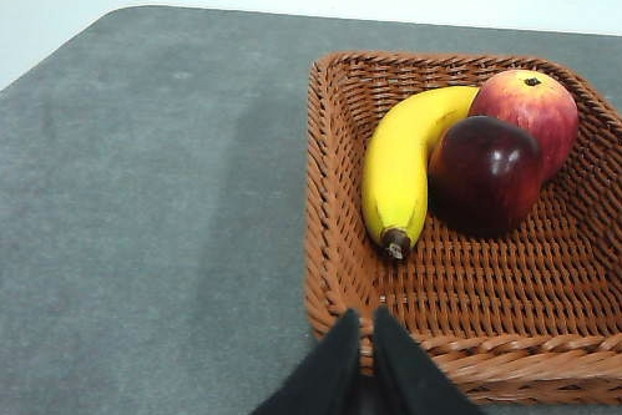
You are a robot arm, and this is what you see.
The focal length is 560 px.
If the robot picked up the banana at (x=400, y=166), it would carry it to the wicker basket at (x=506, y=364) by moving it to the right in the frame.
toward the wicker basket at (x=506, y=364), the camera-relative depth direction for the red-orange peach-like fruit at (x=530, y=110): closer
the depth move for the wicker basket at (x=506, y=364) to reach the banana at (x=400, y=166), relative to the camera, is farther
